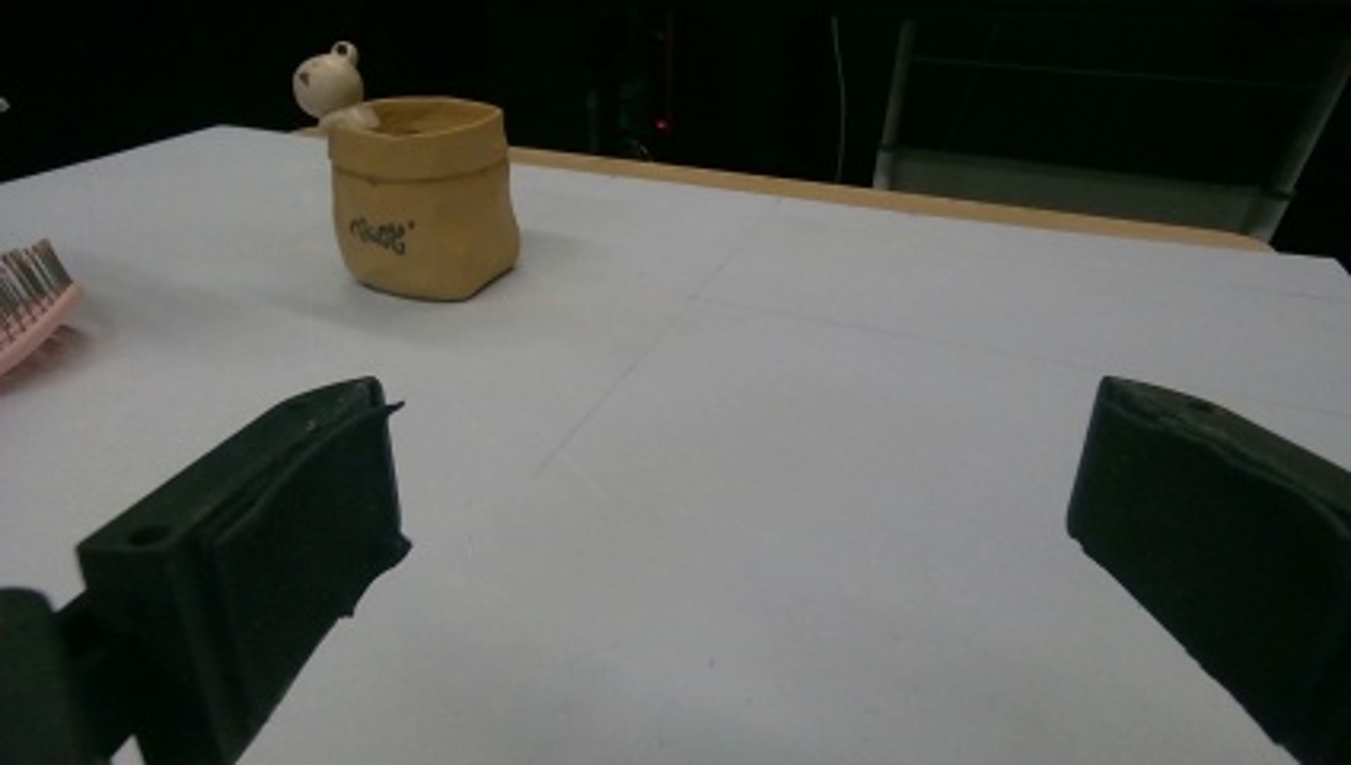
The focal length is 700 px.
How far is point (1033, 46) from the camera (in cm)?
141.1
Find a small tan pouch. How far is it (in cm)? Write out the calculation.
Position in the image: (425, 218)
Endpoints: (336, 199), (508, 199)
Size in the image = 508 - 336 = 172 px
Real size ~ 7.5 cm
Depth = focal length * real size / size in the image = 700 * 7.5 / 172 = 30.5 cm
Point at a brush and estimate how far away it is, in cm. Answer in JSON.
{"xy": [39, 291], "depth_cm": 28.0}
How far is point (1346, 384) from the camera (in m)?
0.26
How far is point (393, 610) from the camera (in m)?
0.18
